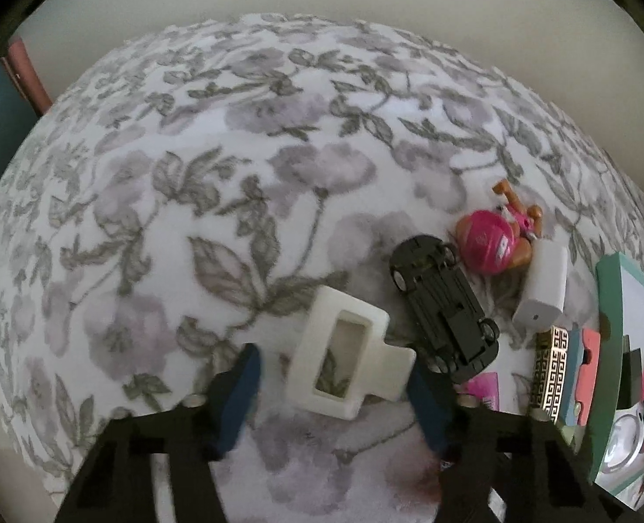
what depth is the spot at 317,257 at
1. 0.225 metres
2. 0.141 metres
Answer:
2
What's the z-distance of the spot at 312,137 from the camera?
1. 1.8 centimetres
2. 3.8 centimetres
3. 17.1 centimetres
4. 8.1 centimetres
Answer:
3
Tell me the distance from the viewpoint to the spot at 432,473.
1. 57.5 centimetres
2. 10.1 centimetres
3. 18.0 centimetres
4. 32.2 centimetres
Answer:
2
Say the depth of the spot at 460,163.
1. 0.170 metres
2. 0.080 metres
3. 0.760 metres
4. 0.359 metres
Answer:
1
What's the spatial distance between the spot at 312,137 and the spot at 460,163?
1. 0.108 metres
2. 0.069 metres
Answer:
1
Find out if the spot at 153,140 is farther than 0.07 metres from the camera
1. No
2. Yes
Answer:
2
